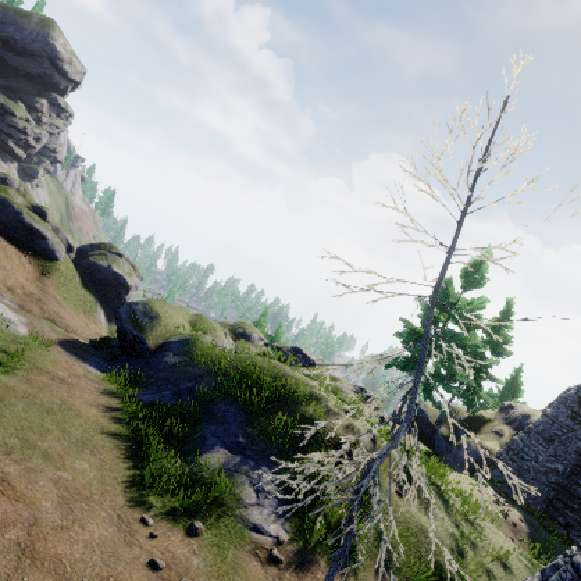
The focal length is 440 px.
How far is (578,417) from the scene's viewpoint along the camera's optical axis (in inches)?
1039

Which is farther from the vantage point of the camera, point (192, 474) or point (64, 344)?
point (64, 344)

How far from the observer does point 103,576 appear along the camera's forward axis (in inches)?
259

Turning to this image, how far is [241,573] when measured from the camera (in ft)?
27.0

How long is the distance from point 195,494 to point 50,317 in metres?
19.1

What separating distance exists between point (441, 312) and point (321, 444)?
1679cm

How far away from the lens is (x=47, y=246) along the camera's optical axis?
30.0m

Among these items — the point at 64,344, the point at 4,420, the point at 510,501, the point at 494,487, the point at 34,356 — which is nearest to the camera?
the point at 4,420

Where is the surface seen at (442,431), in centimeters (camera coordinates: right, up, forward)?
(986, -933, 3206)

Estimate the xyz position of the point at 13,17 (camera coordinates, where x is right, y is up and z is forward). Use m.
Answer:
(-41.96, 41.32, 59.97)

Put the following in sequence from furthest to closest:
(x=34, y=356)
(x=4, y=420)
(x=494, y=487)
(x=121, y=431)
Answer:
(x=494, y=487) → (x=34, y=356) → (x=121, y=431) → (x=4, y=420)

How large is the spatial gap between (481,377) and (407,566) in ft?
78.8

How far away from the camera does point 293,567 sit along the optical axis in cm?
891

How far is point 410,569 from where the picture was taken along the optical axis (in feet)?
37.5

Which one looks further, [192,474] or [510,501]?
[510,501]

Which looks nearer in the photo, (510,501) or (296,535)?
(296,535)

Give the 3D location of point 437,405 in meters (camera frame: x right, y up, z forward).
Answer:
(7.92, -6.31, 26.60)

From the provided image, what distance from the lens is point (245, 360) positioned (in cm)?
1682

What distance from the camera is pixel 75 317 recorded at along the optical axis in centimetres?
2880

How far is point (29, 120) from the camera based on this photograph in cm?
6349

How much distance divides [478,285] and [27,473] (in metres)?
25.3

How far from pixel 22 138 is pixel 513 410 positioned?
72169mm

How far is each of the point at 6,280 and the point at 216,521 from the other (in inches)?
882
